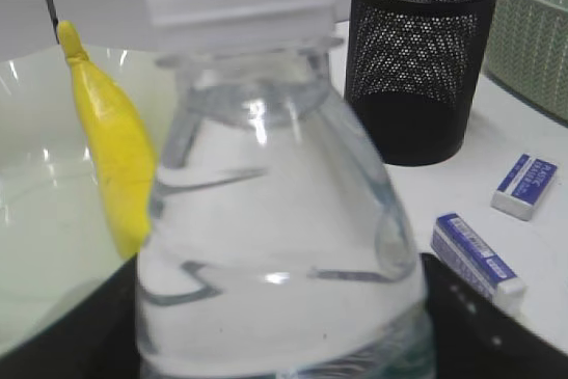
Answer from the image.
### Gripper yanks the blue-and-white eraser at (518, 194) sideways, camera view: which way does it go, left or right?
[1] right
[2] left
2

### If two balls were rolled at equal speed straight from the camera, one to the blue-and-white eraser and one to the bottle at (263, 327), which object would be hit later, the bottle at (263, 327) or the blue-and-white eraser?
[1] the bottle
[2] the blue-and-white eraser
2

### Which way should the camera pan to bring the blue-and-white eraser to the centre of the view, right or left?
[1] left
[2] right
2

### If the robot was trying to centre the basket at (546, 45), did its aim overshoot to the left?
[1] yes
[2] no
1

